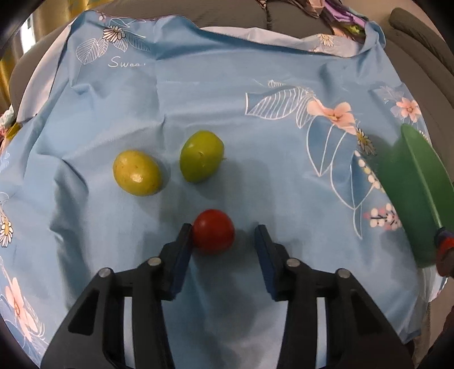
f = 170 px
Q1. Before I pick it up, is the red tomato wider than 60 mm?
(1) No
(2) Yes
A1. (1)

